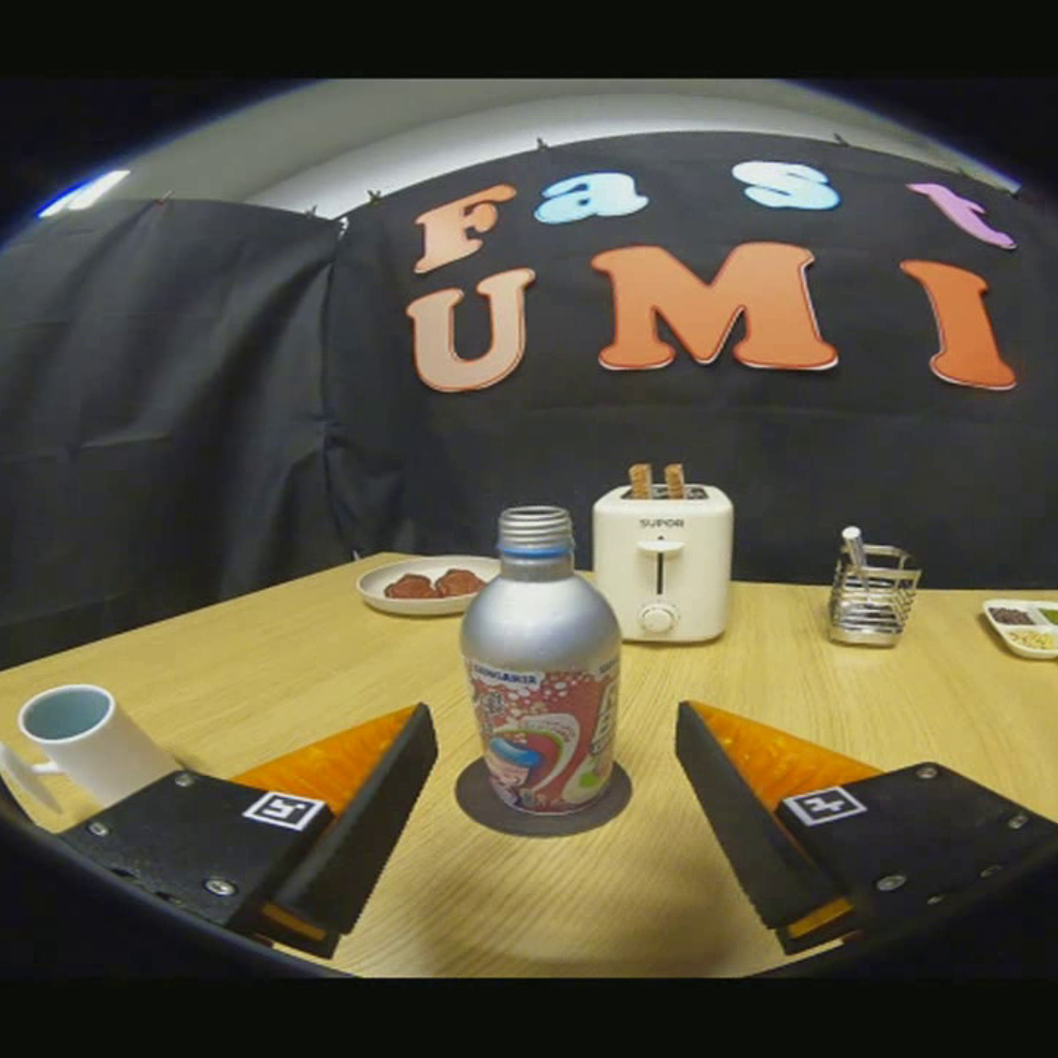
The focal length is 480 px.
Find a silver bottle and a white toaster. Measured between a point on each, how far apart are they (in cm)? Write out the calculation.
Silver bottle: at (541, 669), depth ≈ 18.8 cm
White toaster: at (661, 560), depth ≈ 42.3 cm
Offset across the image ≈ 11.7 cm
Depth offset = 42.3 - 18.8 = 23.5 cm
Total distance = √(offset across the image² + depth offset²) = √(11.7² + 23.5²) = 26.3 cm
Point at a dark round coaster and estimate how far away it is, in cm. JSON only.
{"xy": [537, 822], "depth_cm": 21.4}
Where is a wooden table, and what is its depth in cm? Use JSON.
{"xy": [910, 706], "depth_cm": 27.1}
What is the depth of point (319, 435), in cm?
94.0
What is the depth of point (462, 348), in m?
0.82
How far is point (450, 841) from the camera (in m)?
0.20
